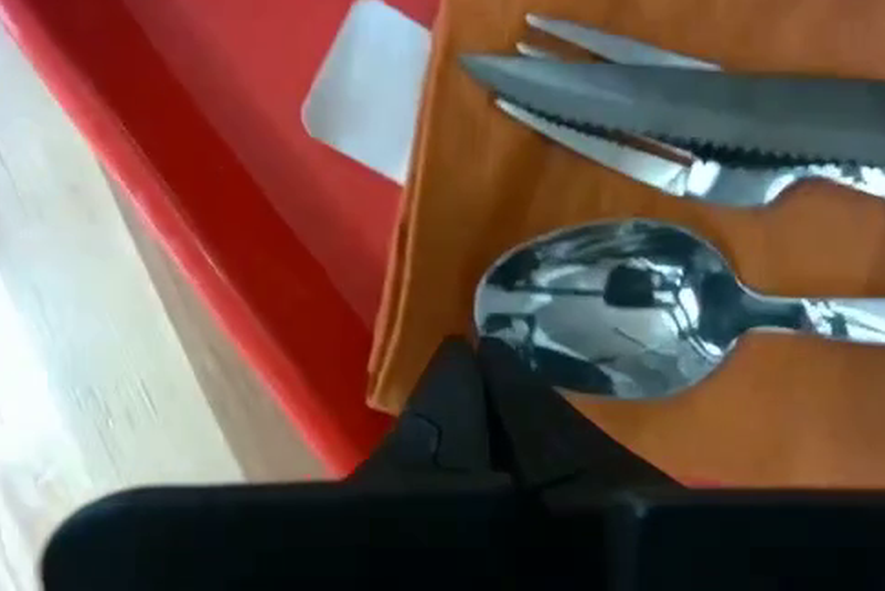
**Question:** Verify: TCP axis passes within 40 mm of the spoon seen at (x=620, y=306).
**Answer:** Yes

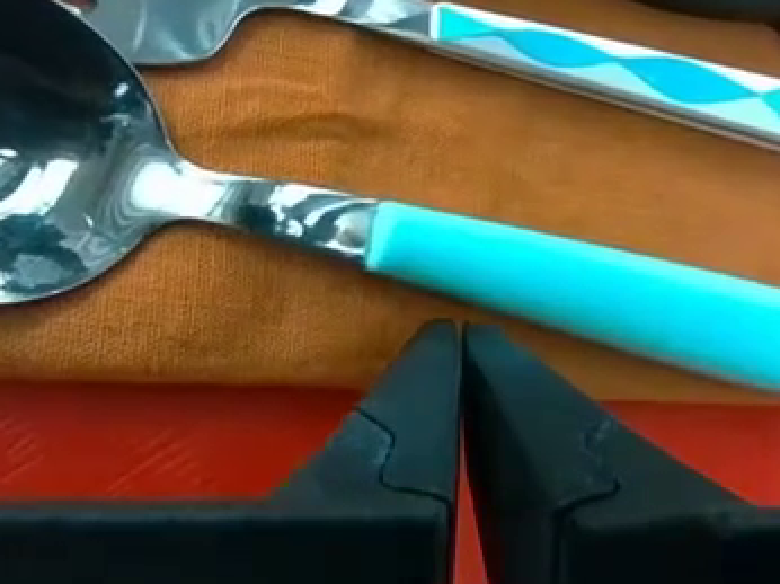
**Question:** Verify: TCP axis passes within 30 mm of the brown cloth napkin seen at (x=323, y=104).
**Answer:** No

